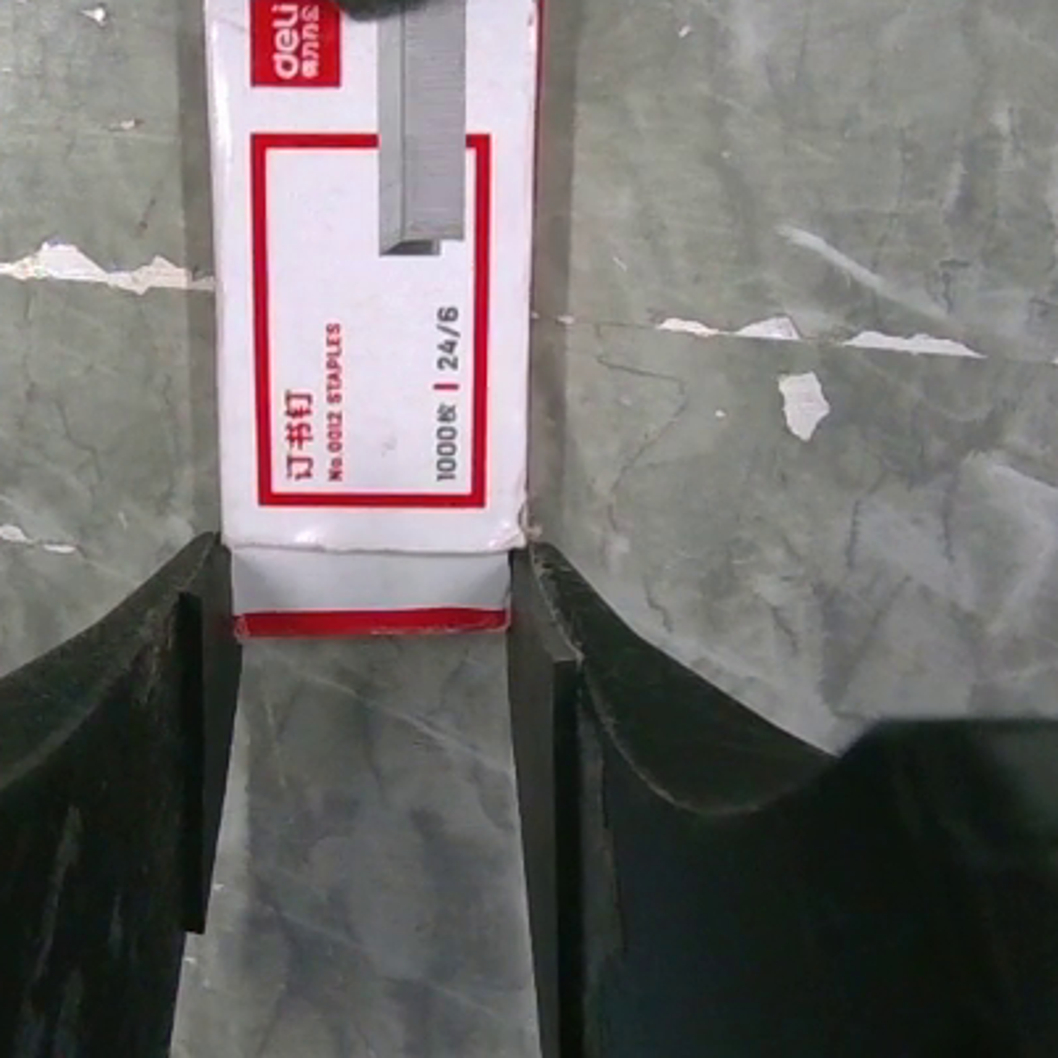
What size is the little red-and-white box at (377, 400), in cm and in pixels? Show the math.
Physical size ~ 7.2 cm
Opposite edges: (377, 19), (377, 632)
Apparent size = 632 - 19 = 613 px
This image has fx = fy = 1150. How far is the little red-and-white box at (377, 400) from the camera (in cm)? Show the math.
Distance = focal length * physical size / apparent size = 1150 * 7.2 / 613 = 13.5 cm
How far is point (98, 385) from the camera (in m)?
0.15
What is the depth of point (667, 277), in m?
0.15
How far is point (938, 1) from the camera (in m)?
0.14
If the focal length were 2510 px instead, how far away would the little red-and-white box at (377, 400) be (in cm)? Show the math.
Distance = focal length * physical size / apparent size = 2510 * 7.2 / 613 = 29.5 cm
